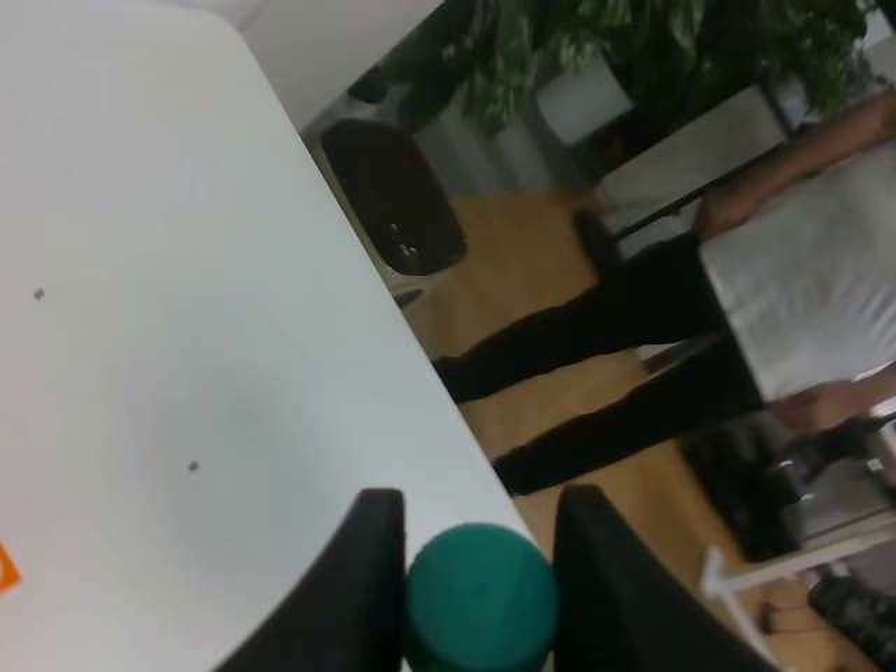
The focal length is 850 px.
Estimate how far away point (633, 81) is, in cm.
328.2
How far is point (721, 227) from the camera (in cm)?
147.1
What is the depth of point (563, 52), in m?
1.491
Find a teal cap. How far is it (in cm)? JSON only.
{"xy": [480, 584], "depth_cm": 10.8}
